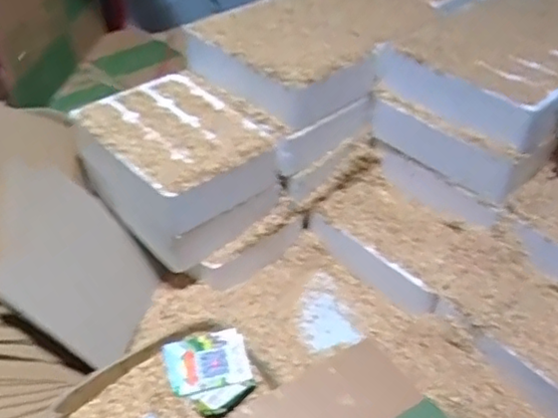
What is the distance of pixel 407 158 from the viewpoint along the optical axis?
3.184ft

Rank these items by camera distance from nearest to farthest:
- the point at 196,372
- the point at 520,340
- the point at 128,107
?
the point at 196,372
the point at 520,340
the point at 128,107

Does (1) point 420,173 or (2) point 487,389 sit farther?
(1) point 420,173

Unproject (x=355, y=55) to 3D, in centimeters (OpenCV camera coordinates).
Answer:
(10.4, -20.9, 86.6)

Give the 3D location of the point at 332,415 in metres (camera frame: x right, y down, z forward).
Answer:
(0.053, 0.207, 0.642)

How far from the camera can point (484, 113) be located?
0.916 meters

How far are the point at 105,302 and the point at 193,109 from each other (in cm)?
29.3

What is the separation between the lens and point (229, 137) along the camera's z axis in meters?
0.855

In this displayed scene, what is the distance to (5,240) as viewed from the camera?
0.764m

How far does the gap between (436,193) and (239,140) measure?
31.4cm

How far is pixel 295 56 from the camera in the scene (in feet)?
2.775

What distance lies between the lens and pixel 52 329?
749mm

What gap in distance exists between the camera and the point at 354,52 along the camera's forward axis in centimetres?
87.9

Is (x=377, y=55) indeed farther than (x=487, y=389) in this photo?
Yes

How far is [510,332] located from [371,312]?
19.6 centimetres

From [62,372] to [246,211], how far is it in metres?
0.325

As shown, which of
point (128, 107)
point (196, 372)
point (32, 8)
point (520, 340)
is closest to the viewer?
point (196, 372)

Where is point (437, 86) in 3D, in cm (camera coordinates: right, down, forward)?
(23.0, -17.8, 92.2)

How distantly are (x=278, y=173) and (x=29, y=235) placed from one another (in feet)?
1.105

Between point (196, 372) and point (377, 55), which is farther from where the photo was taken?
point (377, 55)

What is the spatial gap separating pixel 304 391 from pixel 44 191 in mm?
433

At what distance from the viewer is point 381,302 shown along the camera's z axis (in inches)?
36.23

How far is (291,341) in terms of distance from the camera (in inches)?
33.84
